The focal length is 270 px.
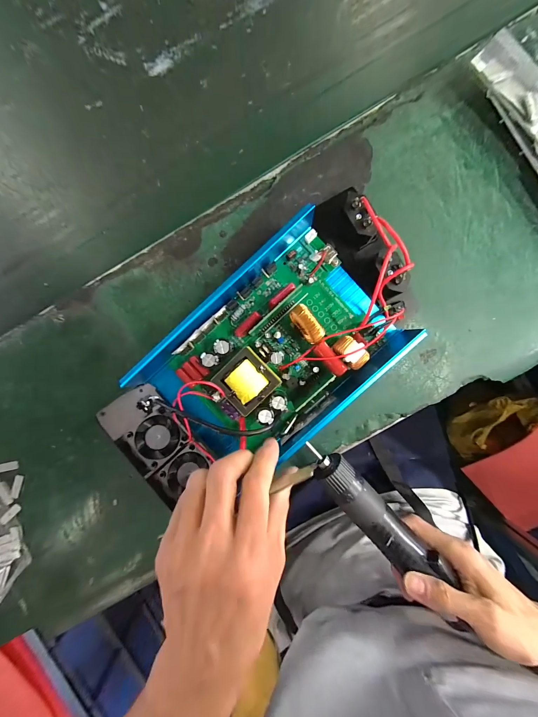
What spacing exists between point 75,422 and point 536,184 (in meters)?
0.518

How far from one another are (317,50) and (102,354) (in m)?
0.372

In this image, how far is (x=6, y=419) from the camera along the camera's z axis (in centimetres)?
28.4

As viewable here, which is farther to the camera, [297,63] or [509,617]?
[297,63]

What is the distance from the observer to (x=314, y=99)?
10.43 inches

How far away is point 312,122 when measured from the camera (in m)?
0.267

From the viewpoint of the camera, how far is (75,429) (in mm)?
287

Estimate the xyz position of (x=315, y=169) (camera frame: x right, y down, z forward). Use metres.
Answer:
(0.046, -0.187, 0.263)

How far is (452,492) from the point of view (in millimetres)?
438

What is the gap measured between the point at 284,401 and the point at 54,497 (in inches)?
10.91

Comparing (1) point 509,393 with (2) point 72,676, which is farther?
(1) point 509,393

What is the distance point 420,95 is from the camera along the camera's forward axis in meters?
0.255

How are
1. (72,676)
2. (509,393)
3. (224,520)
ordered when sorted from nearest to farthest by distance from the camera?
(224,520), (72,676), (509,393)

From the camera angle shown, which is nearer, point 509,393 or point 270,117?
point 270,117

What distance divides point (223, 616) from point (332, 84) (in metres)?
0.437

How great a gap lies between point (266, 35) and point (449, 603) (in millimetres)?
540

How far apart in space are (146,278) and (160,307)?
3.1 cm

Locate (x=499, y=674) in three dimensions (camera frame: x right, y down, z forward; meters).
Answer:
(0.198, 0.272, 0.229)

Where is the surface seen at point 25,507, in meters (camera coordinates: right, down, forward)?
(-0.260, 0.159, 0.284)

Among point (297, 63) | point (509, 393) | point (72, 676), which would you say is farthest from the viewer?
point (509, 393)

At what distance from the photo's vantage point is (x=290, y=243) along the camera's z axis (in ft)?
0.806

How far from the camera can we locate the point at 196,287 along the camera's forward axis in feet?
0.896

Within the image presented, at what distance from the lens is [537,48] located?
0.249 m
